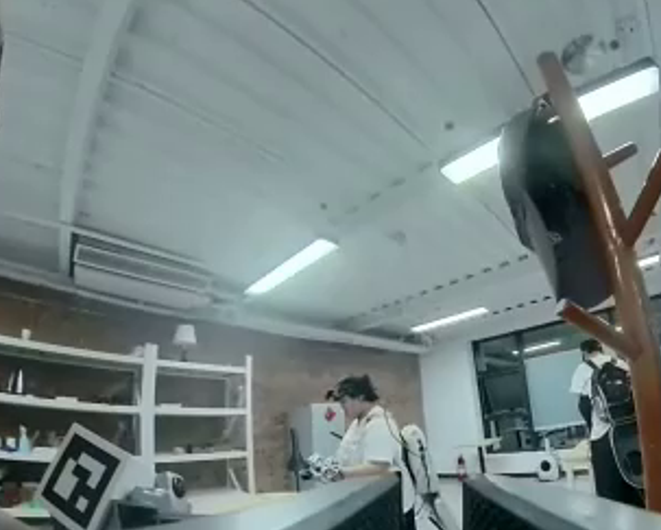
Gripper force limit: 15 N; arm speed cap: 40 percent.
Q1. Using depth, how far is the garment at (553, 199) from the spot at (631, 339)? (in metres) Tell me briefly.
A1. approx 0.18 m

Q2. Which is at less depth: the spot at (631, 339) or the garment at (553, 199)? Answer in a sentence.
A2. The spot at (631, 339) is in front.

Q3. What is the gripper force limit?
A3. The gripper force limit is 15 N.

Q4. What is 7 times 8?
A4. It is 56

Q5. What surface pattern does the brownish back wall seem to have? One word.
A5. Mottled

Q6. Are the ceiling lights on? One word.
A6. Yes

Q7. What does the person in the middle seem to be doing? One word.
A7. Working

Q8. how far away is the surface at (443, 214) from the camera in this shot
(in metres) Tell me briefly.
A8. Looks like 2.69 m.

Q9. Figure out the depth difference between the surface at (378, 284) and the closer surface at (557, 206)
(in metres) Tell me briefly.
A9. Roughly 3.74 m farther from the camera.

